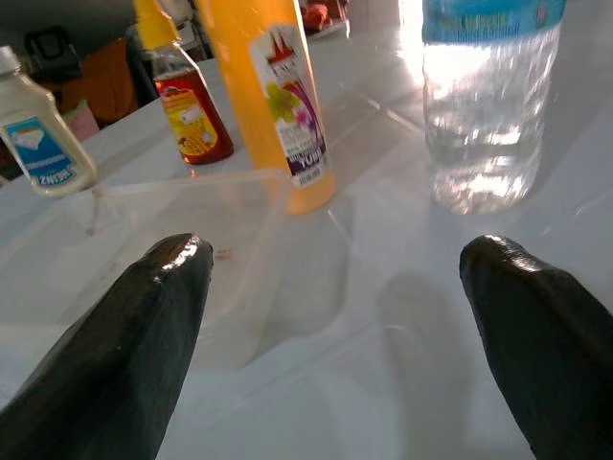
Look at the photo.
**Question:** Please estimate how far the squeeze bottle at x=272, y=97 lies from the spot at pixel x=279, y=419. (in centimetres)
**Answer:** Somewhere around 16.8 cm.

**Question:** What's the depth to the squeeze bottle at x=272, y=97, in centimetres?
**Answer:** Around 22.7 cm.

**Question:** Tell me by how much the spot at pixel x=181, y=91 is farther from the camera than the spot at pixel x=519, y=396. (in centimetres)
**Answer:** 27.0 cm, approximately.

**Question:** Camera-wise, the spot at pixel x=320, y=166 or the spot at pixel x=435, y=397, which is closer?
**Answer:** The spot at pixel x=435, y=397 is in front.

**Question:** How much farther than the spot at pixel x=279, y=419 is the spot at pixel x=380, y=186 from the camera, in centimetres?
**Answer:** Close to 11.5 cm.

